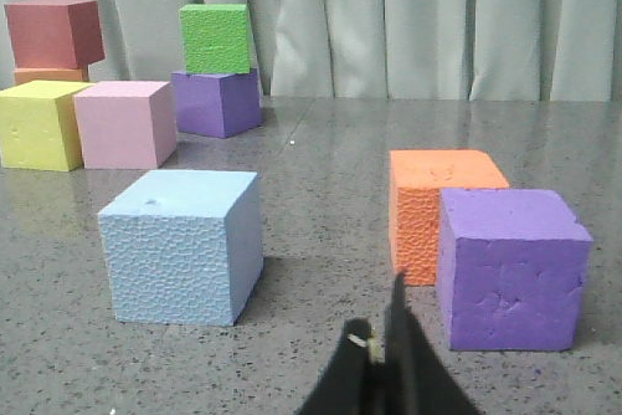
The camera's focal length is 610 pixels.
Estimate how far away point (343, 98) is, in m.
0.774
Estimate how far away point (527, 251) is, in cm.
26.7
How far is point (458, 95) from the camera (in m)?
0.768
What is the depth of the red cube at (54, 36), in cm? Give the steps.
Real size ≈ 6.2 cm
Edges: (54, 0), (54, 67)
Size in pixels = 67 - 0 = 67 px
Distance = focal length × real size / size in pixels = 610 × 6.2 / 67 = 56.4 cm
